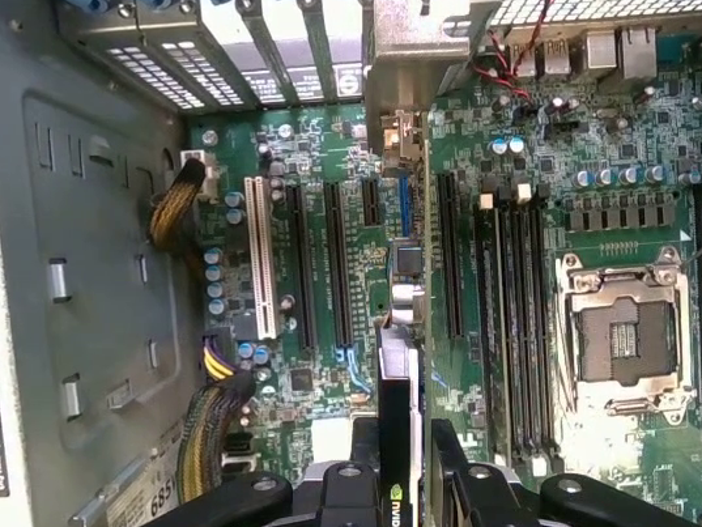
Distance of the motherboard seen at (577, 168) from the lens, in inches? 11 inches
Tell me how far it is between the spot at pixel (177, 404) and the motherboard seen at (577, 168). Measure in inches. 10 inches
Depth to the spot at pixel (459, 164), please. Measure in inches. 11 inches
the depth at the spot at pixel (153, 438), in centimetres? 22 centimetres
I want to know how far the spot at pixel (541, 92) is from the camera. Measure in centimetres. 27 centimetres
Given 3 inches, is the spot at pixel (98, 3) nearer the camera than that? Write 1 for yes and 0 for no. 0
